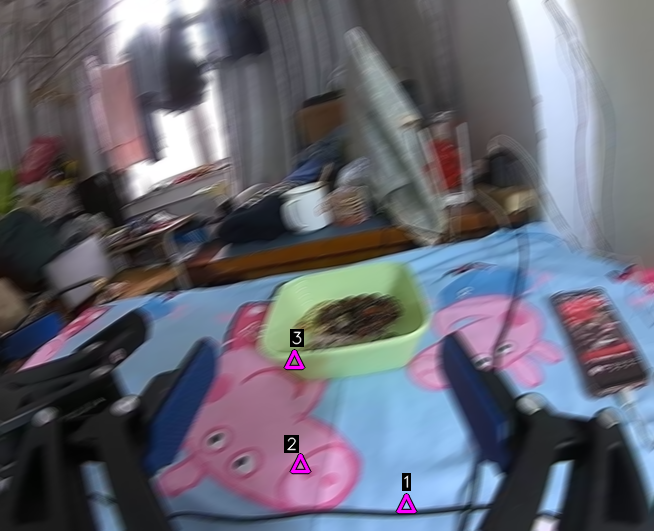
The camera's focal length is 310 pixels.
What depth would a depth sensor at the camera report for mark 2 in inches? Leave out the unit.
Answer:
8.8
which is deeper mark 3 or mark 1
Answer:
mark 3
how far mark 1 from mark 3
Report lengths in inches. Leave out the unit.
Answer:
6.4
